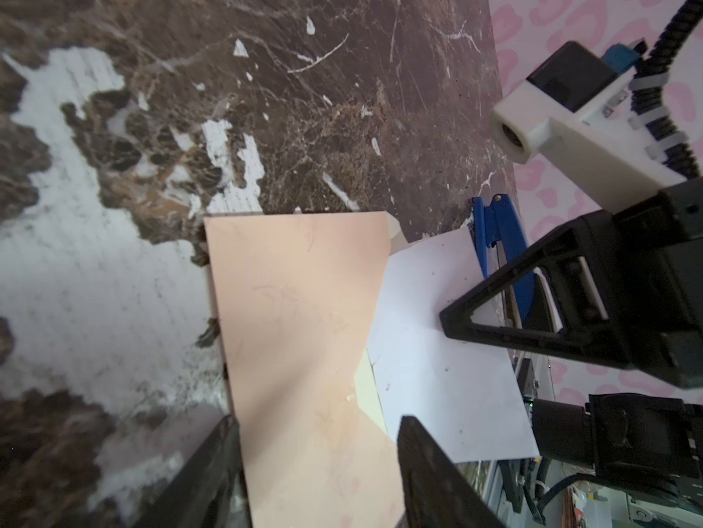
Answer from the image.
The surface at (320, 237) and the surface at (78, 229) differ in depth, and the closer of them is the surface at (78, 229).
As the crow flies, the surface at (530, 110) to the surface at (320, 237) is 13 centimeters.
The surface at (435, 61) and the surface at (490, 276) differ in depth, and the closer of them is the surface at (490, 276).
